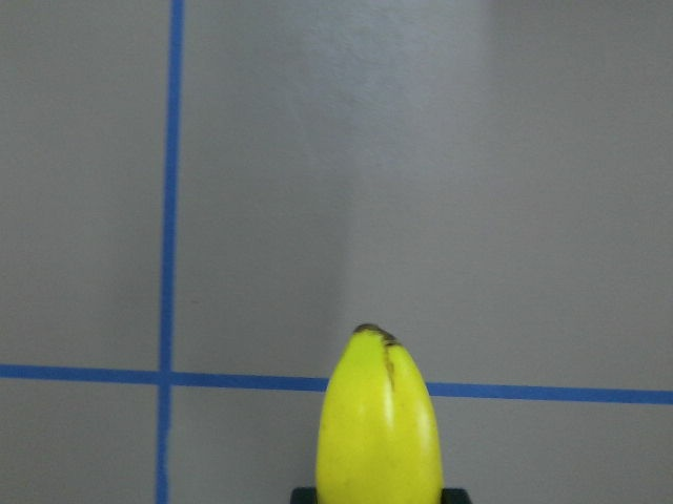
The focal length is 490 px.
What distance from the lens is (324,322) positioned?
36.5cm

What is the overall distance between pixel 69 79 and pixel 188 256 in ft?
0.535

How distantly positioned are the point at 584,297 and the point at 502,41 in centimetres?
20.4

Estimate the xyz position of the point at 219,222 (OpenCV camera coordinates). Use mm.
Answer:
(-89, -21, 366)

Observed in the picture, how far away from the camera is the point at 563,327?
14.38 inches

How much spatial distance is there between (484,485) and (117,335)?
11.70 inches

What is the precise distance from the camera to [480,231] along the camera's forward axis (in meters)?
0.366

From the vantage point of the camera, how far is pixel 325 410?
16.0 centimetres

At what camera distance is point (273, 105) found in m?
0.367

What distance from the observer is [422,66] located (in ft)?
1.208

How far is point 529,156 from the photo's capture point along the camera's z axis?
367 mm

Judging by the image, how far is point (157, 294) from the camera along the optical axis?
0.365 meters

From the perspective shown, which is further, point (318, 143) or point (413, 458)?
point (318, 143)

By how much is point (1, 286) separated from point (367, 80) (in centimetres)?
31.7

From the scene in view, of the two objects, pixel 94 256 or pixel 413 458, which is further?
pixel 94 256

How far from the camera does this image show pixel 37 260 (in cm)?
36.5

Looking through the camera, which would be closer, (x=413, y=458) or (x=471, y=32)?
(x=413, y=458)

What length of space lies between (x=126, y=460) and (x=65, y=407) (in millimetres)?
60

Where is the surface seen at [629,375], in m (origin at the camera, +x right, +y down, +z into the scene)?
(0.220, 0.094, 0.365)

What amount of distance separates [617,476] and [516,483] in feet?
0.251

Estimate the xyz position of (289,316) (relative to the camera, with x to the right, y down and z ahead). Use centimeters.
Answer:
(-3.5, 5.0, 36.5)
